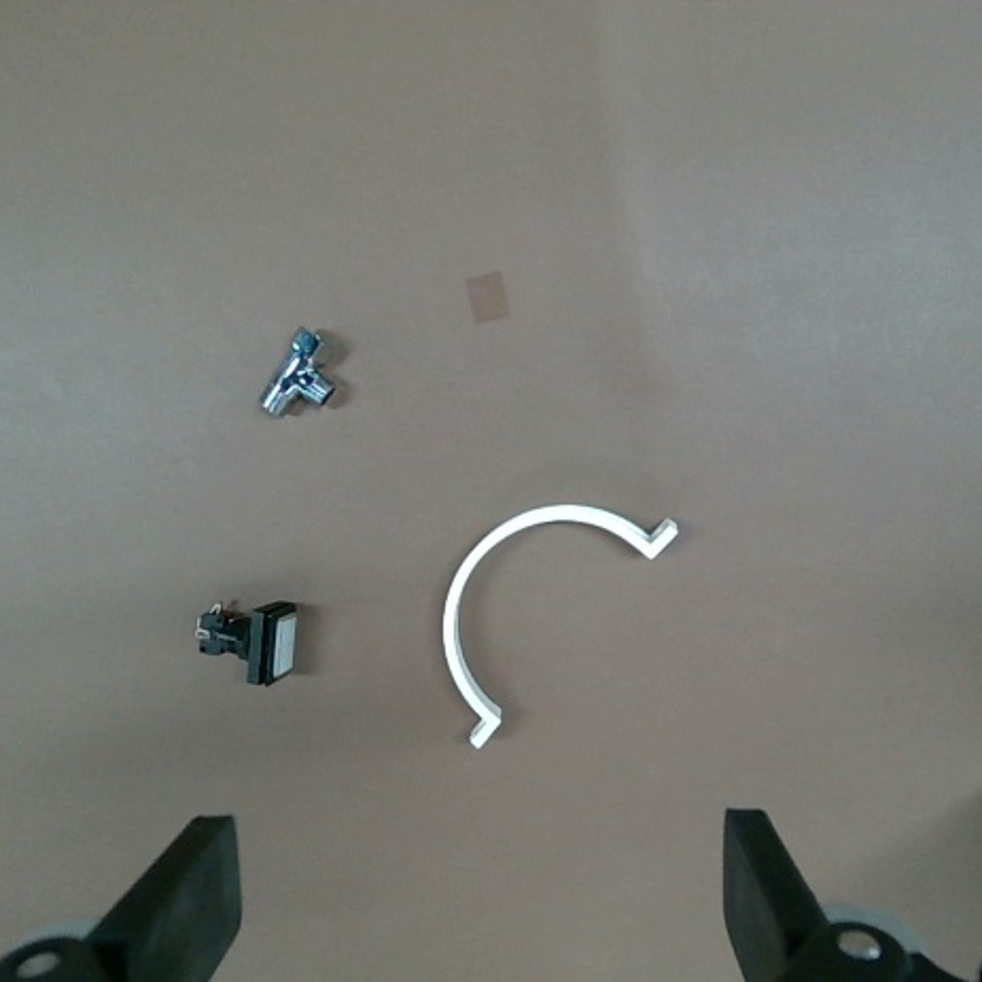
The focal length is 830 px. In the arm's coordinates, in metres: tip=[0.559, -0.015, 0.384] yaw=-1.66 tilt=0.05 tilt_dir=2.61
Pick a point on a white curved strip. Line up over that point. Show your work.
White curved strip: pixel (645, 541)
Going straight down, the gripper lands at: (533, 535)
Error right in the picture ≈ 0.073 m
Error up in the picture ≈ -0.003 m
Picture right, in the arm's axes = (cos(yaw), sin(yaw)) = (cos(-1.66), sin(-1.66)) = (-0.089, -0.996)
Picture up, in the arm's axes = (-sin(yaw), cos(yaw)) = (0.996, -0.089)
Move = error right · picture right + error up · picture up = 0.073 · (-0.089, -0.996) + (-0.003) · (0.996, -0.089) = (-0.009, -0.072) m
Target = tip + move = (0.559, -0.015) + (-0.009, -0.072) = (0.550, -0.087) m
Length of the move = √((-0.009)² + (-0.072)²) = 0.073 m
Lined up before the move (within 0.02 m)? 0.073 ≥ 0.02, so no
